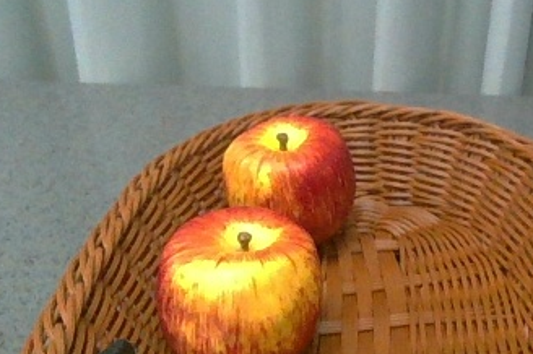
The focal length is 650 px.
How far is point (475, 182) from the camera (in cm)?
39.0
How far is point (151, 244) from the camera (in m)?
0.312
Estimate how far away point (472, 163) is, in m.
0.391
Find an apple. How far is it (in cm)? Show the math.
Pixel: (288, 164)
Edge pixels: (231, 141), (353, 195)
Apparent span = sqrt((353 - 231)^2 + (195 - 141)^2) = 133 px
True span: about 7.1 cm
Depth = focal length * true span / apparent span = 650 * 7.1 / 133 = 34.7 cm
